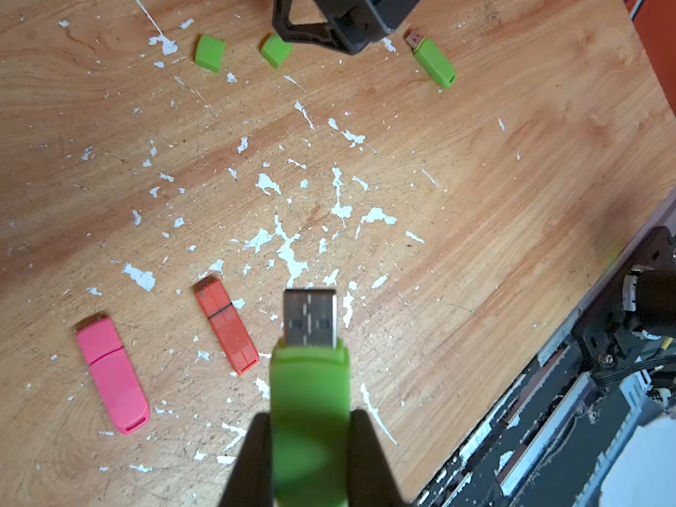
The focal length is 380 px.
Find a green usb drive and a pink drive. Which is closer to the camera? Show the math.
Green usb drive: pixel (310, 451), depth ≈ 8.5 cm
Pink drive: pixel (113, 383), depth ≈ 20.9 cm
Comparison: 8.5 < 20.9
Answer: green usb drive
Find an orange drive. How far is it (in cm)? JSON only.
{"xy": [227, 326], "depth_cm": 23.6}
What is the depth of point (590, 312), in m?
0.381
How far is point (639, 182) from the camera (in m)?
0.448
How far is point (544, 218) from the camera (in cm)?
37.5
